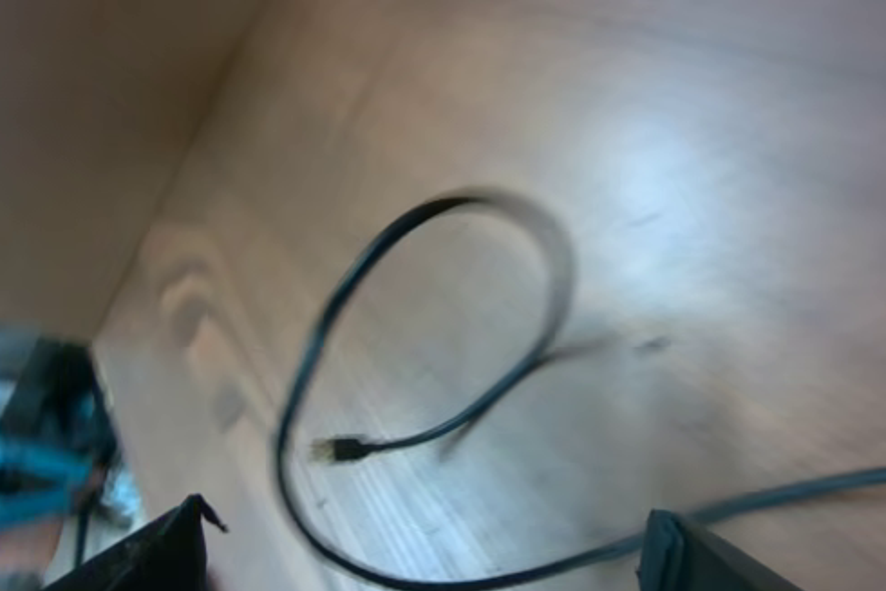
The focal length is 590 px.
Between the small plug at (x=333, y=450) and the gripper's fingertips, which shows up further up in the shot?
the small plug at (x=333, y=450)

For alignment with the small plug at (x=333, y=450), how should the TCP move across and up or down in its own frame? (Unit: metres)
left 0.070 metres / down 0.176 metres

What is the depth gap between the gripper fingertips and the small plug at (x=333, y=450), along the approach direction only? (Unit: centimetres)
25.9 centimetres

